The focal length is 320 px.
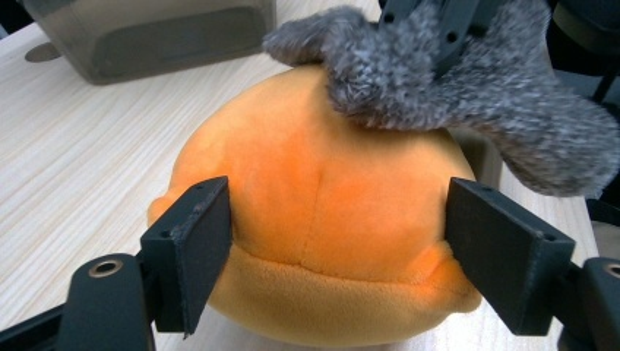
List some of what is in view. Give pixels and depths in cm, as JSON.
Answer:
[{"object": "orange toy", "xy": [322, 220], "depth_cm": 8.4}, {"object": "cloth", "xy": [452, 81], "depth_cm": 10.2}]

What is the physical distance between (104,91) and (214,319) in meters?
0.252

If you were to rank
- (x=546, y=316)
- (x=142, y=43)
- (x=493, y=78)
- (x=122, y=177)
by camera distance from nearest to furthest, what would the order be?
1. (x=546, y=316)
2. (x=493, y=78)
3. (x=122, y=177)
4. (x=142, y=43)

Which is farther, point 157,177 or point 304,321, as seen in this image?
point 157,177

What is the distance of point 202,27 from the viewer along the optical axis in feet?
0.956

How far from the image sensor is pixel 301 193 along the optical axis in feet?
0.284

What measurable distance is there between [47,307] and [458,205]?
0.696 ft

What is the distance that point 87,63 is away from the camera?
0.288m

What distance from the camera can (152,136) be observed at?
0.255 m

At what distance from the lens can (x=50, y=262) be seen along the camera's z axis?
0.189 meters

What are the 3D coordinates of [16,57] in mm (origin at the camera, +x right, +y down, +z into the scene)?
(-325, -131, 349)

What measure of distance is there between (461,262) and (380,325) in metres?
0.027

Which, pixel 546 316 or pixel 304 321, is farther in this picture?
pixel 304 321

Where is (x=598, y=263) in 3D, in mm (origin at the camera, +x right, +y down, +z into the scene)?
(55, 17, 60)

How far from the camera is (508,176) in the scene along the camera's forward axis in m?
0.212

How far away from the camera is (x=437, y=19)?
0.090m

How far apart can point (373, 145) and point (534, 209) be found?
6.49 inches

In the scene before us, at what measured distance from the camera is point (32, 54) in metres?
0.352
